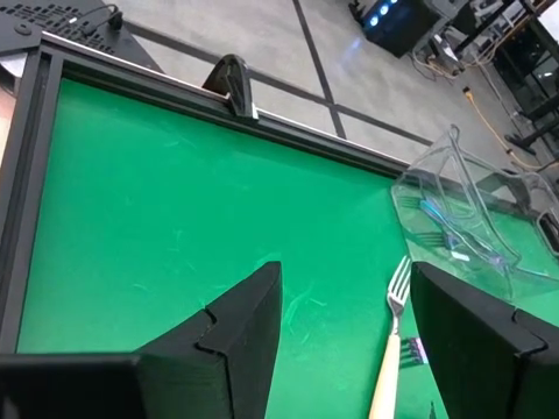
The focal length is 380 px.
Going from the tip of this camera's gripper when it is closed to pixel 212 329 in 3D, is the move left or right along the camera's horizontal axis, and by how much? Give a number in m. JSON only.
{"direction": "left", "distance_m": 0.031}

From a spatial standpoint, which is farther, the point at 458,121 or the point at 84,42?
the point at 458,121

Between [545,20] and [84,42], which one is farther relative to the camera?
[545,20]

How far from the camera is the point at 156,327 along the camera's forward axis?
0.23 metres

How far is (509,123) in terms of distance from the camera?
14.101ft

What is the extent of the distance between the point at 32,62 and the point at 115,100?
0.188 ft

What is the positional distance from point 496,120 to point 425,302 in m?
4.72

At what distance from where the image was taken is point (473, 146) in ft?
10.50

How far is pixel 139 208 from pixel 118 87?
10.6 centimetres

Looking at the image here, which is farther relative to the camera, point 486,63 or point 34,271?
point 486,63

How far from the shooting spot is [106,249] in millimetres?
240

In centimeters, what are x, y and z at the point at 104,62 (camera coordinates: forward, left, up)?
(30.2, 13.4, 11.3)

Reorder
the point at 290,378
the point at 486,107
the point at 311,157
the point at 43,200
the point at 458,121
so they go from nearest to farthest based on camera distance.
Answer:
the point at 43,200 → the point at 290,378 → the point at 311,157 → the point at 458,121 → the point at 486,107

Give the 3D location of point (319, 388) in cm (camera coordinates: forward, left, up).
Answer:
(26.9, -2.9, -12.9)

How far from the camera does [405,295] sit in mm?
374

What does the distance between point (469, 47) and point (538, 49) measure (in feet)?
2.80

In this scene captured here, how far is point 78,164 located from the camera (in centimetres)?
26.0

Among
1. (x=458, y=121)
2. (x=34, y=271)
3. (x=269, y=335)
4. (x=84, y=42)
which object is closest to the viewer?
(x=269, y=335)

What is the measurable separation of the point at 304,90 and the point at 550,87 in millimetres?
3982

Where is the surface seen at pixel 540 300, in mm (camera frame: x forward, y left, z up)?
(551, -409, -143)

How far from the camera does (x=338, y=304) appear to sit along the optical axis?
0.32 meters

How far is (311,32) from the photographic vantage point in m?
2.57

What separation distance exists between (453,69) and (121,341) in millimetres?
4479

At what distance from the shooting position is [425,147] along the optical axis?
2627mm

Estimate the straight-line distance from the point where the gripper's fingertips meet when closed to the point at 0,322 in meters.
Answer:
0.17

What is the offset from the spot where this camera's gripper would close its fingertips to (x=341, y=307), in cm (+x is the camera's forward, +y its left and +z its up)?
(21.3, -3.4, -6.5)

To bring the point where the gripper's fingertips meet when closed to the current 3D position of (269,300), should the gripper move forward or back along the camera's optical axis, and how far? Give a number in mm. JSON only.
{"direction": "back", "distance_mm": 22}
